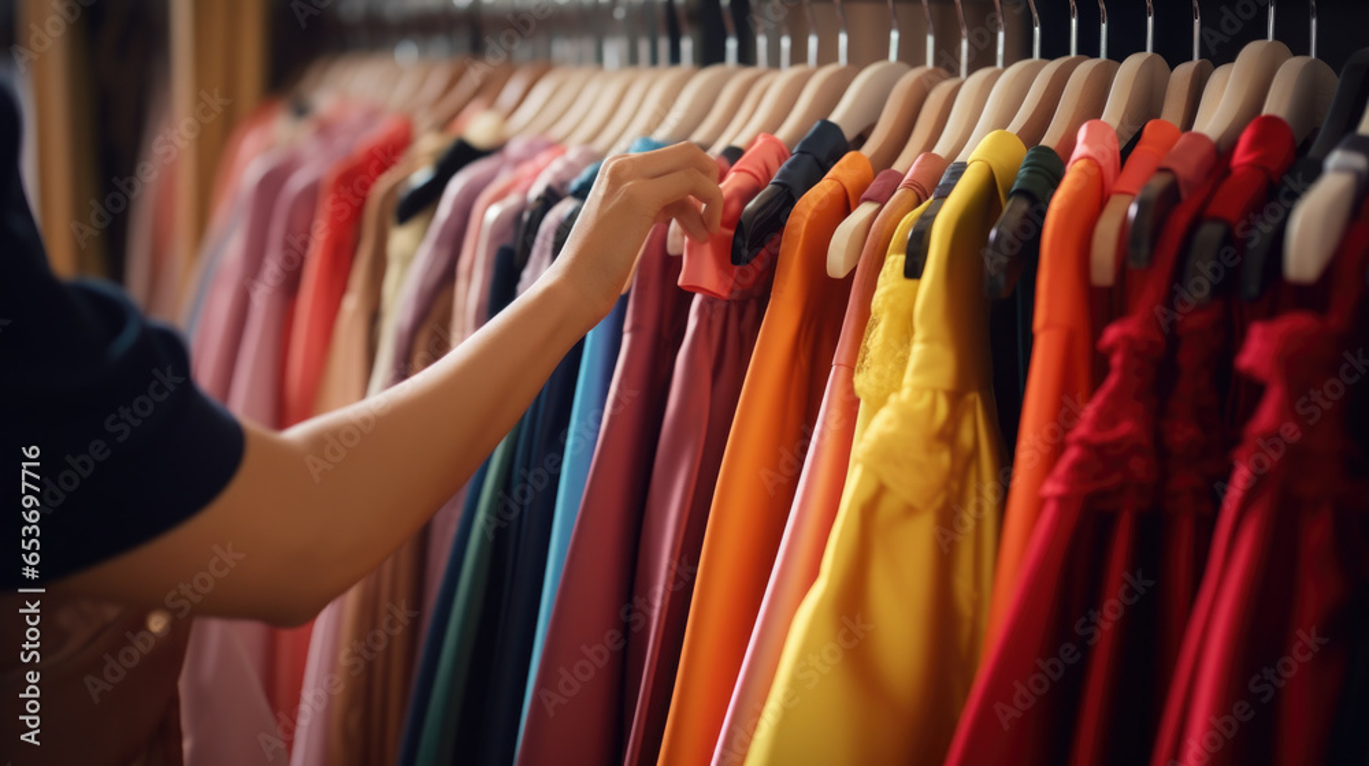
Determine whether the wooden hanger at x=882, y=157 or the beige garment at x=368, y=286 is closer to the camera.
The wooden hanger

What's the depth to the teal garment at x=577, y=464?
Approx. 100.2 cm

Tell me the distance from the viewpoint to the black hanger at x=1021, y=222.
Approx. 82.1 cm

